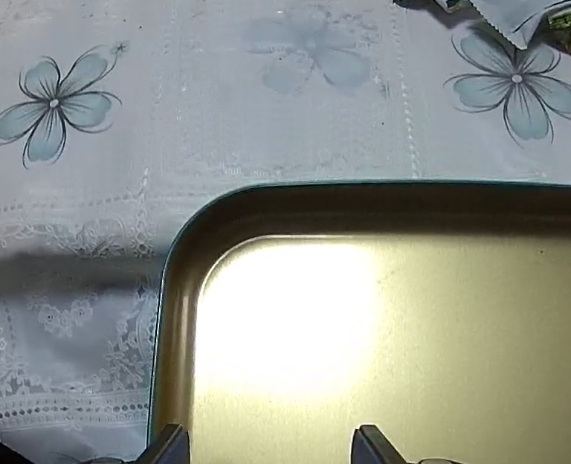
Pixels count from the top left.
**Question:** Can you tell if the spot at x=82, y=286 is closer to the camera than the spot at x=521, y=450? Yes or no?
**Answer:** no

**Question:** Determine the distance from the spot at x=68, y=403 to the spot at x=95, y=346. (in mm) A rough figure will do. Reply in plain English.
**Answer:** Between the spot at x=68, y=403 and the spot at x=95, y=346, the distance is 35 millimetres.

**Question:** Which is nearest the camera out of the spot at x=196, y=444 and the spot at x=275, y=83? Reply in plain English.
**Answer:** Looking at the spot at x=196, y=444 and the spot at x=275, y=83, the camera sits closer to the spot at x=196, y=444.

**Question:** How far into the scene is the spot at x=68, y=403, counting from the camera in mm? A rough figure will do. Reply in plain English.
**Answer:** Looking through the camera, the spot at x=68, y=403 is about 272 millimetres away.

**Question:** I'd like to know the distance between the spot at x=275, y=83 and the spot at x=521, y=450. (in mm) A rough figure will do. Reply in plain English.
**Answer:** The segment joining the spot at x=275, y=83 and the spot at x=521, y=450 has a length of 209 millimetres.

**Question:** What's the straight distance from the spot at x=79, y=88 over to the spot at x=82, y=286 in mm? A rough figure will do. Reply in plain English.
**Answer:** The Euclidean distance from the spot at x=79, y=88 to the spot at x=82, y=286 measures 113 millimetres.

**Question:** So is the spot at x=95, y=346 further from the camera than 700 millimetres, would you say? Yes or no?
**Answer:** no

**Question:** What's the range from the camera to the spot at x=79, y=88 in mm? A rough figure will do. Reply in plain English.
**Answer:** The spot at x=79, y=88 has a depth from the camera of 294 millimetres.

